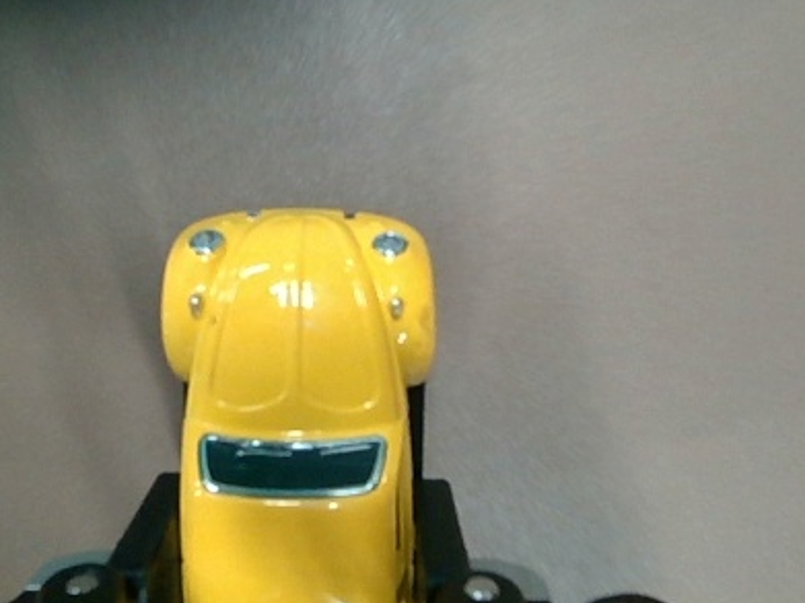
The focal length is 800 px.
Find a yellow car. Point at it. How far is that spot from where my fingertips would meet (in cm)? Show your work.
Where the fingertips would meet: pixel (302, 551), depth: about 16.4 cm
Yellow car: pixel (297, 311), depth: about 13.1 cm
Forward = object depth - fingertip depth = 13.1 - 16.4 = -3.3 cm
Right of the fingertips: about 0.1 cm
Down from the fingertips: about -5.2 cm
Straight-line distance = sqrt(forward^2 + right^2 + down^2) = sqrt((-3.3)^2 + 0.1^2 + (-5.2)^2) = 6.2 cm
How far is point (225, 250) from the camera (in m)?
0.14
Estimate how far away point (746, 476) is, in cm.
19.9
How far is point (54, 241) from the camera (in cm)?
19.4
